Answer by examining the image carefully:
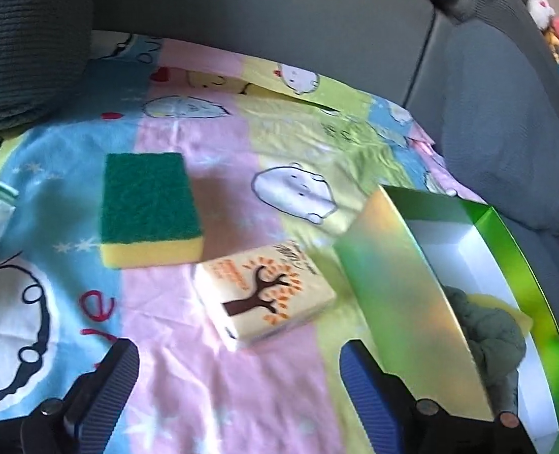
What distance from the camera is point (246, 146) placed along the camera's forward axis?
31.7cm

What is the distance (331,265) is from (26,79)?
0.321m

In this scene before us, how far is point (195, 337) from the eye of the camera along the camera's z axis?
164 mm

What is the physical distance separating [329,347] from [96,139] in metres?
0.258

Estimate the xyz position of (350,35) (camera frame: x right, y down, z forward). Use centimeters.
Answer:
(13.1, -33.6, 46.3)

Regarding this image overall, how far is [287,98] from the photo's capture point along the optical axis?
46.7 centimetres

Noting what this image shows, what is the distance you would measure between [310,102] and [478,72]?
1.090 feet

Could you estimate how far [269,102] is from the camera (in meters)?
0.442

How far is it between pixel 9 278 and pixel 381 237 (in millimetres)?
243

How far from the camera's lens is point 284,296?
0.175 m

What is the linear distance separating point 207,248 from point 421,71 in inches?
23.76

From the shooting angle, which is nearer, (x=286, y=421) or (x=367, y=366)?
(x=367, y=366)

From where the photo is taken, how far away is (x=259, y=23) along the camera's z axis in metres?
0.408

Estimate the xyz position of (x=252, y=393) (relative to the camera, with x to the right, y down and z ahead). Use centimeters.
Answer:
(-1.3, 9.1, 15.3)

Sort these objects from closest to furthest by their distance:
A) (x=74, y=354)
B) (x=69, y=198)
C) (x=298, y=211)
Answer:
1. (x=74, y=354)
2. (x=69, y=198)
3. (x=298, y=211)

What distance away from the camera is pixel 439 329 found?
15.4 centimetres

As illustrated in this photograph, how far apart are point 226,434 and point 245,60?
0.460 metres

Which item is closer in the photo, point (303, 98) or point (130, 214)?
point (130, 214)

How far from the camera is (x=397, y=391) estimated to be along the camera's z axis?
76 millimetres

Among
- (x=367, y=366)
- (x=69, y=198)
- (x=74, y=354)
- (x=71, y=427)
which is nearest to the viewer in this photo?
(x=71, y=427)

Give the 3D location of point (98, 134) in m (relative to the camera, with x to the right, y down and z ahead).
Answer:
(-0.163, -0.090, 0.243)

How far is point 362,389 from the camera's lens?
0.085 metres

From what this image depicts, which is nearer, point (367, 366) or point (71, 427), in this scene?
point (71, 427)
